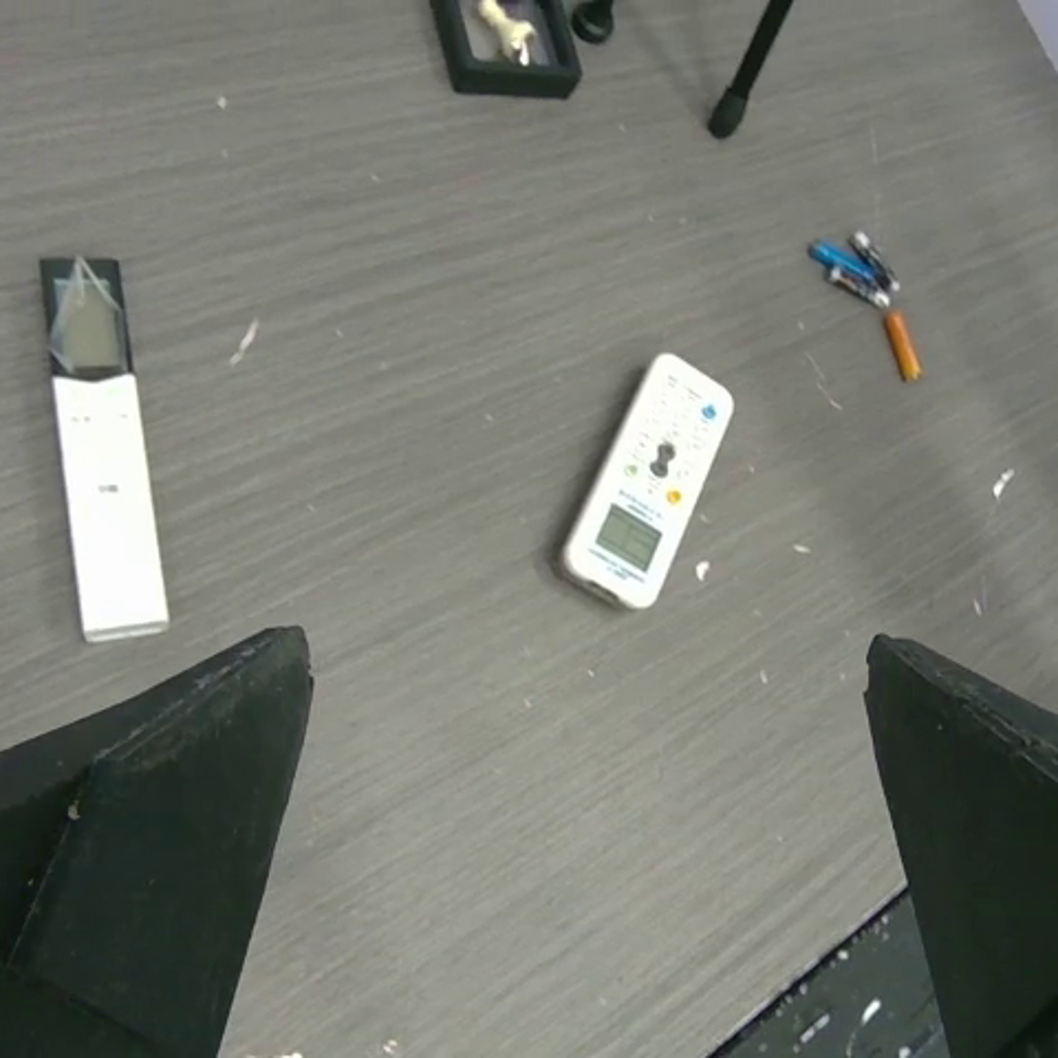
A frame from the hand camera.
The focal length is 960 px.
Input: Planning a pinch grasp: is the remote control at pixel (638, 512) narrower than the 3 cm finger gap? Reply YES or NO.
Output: NO.
